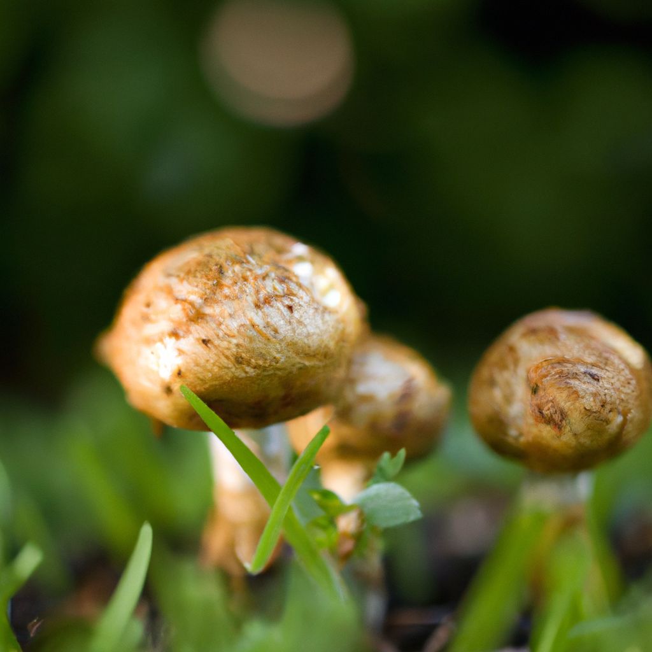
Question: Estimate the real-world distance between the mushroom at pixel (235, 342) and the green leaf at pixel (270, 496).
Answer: About 22 mm.

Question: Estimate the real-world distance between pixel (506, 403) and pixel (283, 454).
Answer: About 41 mm.

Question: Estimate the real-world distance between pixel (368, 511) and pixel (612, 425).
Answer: About 38 mm.

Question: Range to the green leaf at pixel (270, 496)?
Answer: About 157 mm.

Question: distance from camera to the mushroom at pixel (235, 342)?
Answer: About 155 mm.

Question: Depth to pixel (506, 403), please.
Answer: About 171 mm.

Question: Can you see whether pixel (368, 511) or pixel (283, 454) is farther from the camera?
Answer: Pixel (283, 454).

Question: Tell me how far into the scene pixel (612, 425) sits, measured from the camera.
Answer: About 162 mm.

